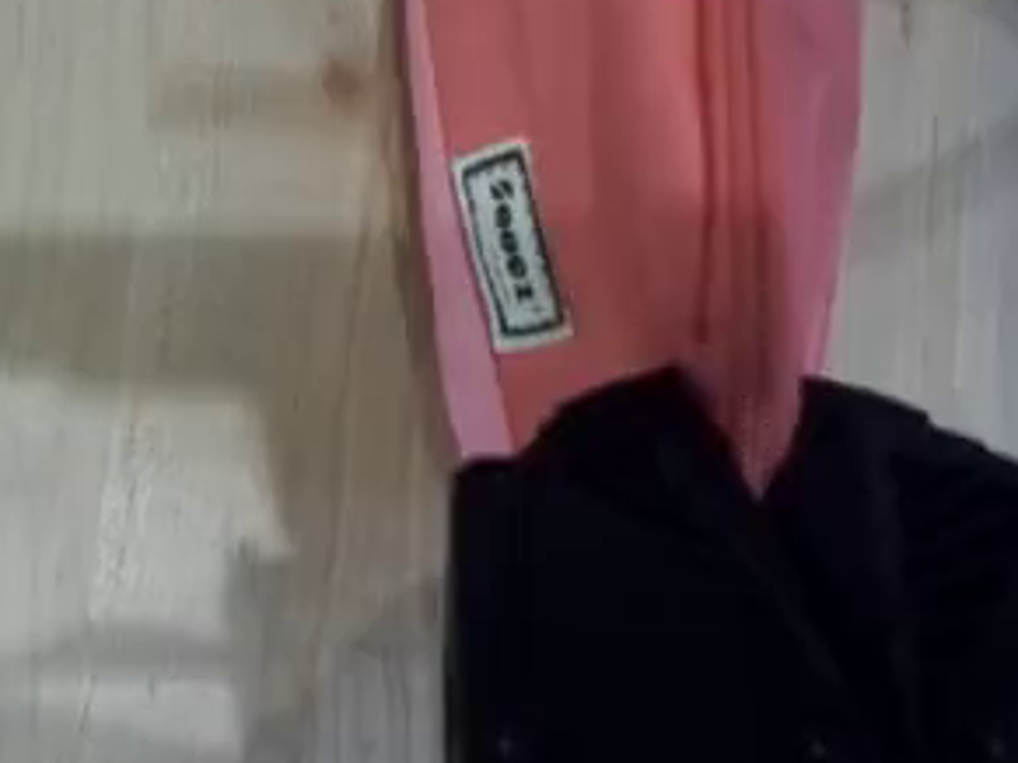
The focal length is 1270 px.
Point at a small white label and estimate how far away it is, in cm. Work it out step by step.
Position in the image: (529, 327)
Edges: (486, 147), (534, 347)
Span in pixels = sqrt((534 - 486)^2 + (347 - 147)^2) = 206 px
True span ≈ 3.4 cm
Depth = focal length * true span / span in pixels = 1270 * 3.4 / 206 = 21.0 cm
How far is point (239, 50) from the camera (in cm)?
27.0
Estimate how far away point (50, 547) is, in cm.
25.6
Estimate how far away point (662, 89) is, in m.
0.186
